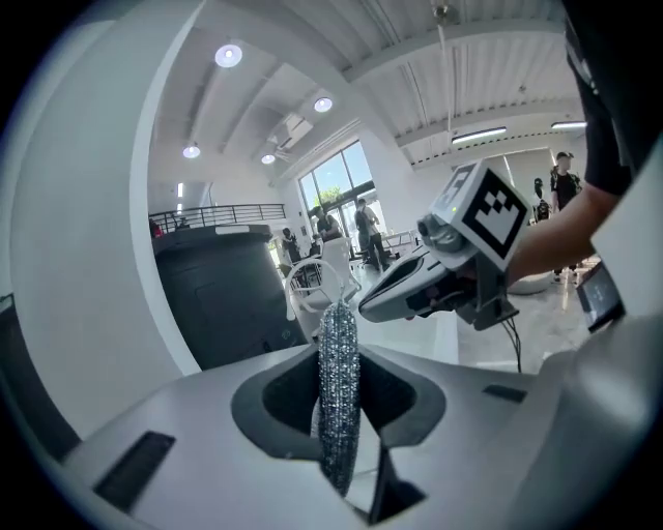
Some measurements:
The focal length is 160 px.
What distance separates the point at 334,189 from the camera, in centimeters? The camera is 598.5 cm from the point at 334,189.
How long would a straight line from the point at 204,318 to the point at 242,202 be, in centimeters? approx 678.4 cm
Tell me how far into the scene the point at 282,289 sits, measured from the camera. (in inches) Maybe 28.2 in.
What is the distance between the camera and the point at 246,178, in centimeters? That's 556.0 cm.
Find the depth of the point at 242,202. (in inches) Somewhere near 221.2 in.
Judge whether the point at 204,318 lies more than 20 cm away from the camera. Yes.
